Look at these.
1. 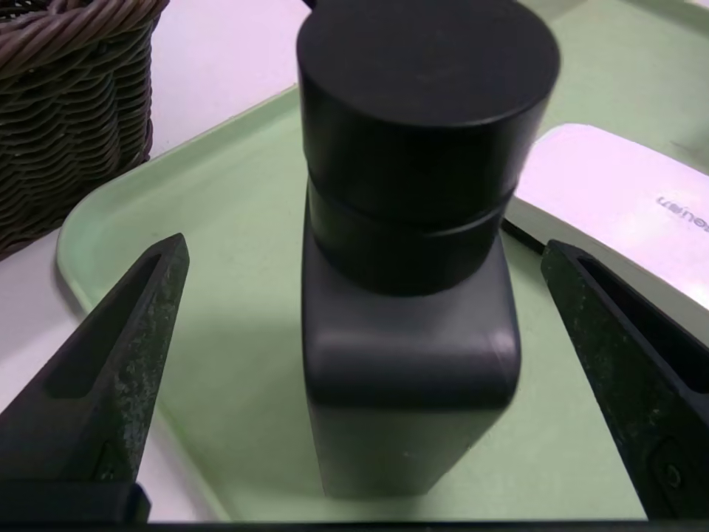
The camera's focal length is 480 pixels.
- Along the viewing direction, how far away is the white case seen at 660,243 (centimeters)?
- Roughly 17.4 cm from the viewpoint.
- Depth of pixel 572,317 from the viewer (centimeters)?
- The camera is 11.3 cm from pixel 572,317.
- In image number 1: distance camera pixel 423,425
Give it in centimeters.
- Somewhere near 7.9 cm.
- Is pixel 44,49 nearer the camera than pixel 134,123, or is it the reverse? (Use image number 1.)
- Pixel 44,49 is closer to the camera.
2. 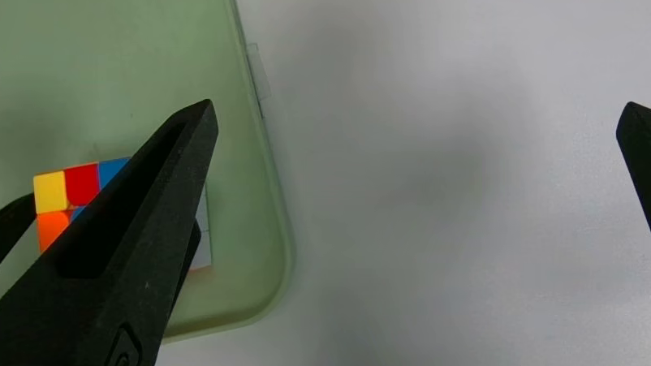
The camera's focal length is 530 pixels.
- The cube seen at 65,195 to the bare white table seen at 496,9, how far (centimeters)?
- 21.8 cm or so.
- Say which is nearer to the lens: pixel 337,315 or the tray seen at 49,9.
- Looks like pixel 337,315.
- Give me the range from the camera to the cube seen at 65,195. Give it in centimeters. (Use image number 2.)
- About 25.1 cm.
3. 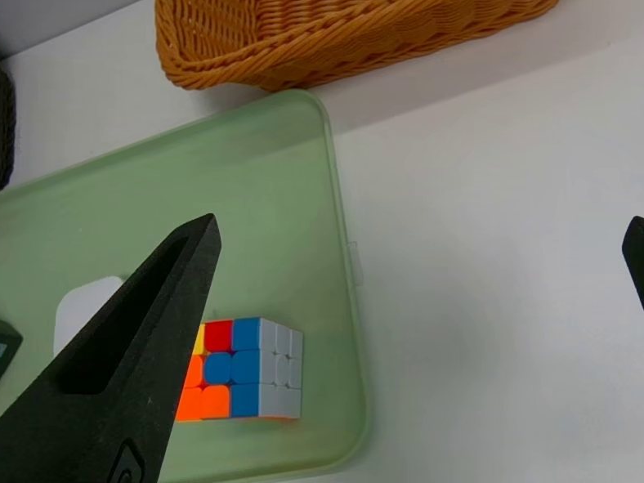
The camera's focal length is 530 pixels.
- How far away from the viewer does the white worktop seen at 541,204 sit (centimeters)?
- I'd estimate 31.6 cm.
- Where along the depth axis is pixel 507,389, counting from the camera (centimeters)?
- It's about 29.3 cm away.
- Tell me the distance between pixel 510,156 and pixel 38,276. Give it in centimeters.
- ~38.7 cm
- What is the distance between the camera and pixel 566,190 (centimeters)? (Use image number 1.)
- Somewhere near 19.1 cm.
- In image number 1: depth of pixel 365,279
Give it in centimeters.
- Close to 7.4 cm.
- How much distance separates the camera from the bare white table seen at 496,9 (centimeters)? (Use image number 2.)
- The bare white table seen at 496,9 sits about 23.9 cm away.
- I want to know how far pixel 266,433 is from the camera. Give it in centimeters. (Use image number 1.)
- About 16.2 cm.
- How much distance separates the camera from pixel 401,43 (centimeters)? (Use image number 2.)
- Roughly 25.5 cm.
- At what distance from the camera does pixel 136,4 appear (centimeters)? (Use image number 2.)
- Maybe 30.5 cm.
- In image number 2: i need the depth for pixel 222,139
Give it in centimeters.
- Roughly 28.7 cm.
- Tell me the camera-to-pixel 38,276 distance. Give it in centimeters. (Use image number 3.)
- About 46.3 cm.
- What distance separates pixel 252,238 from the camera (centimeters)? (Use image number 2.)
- About 28.1 cm.
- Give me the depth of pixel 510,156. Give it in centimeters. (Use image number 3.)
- Somewhere near 33.3 cm.
